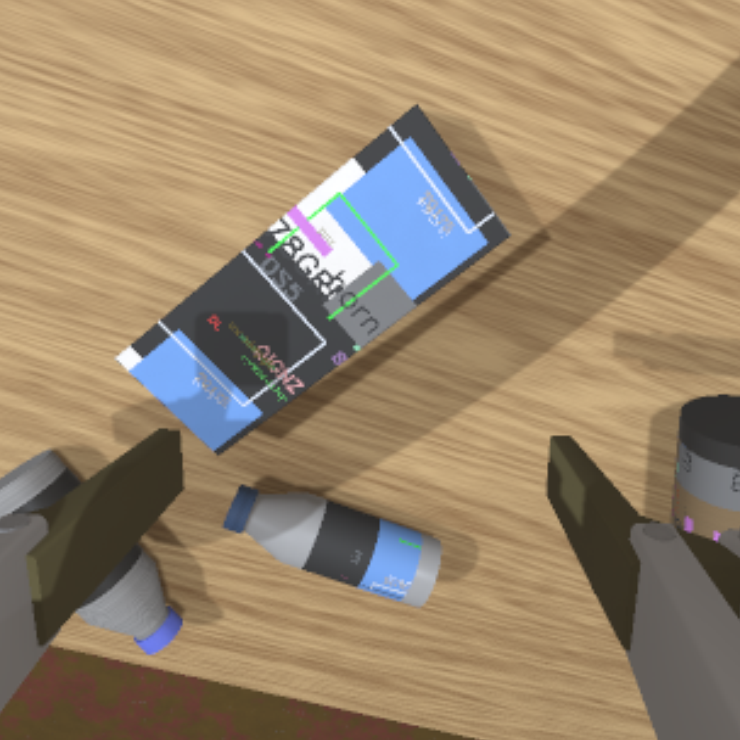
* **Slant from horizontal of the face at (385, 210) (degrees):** 0°
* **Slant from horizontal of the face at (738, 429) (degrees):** 90°
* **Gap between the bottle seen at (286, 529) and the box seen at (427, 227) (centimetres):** 3.4 cm
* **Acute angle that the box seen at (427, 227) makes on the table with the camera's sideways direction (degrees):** 40°
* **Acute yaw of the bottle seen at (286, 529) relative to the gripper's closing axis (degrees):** 22°
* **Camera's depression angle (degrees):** 67°
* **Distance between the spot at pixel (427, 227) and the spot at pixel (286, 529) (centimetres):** 21.3 cm
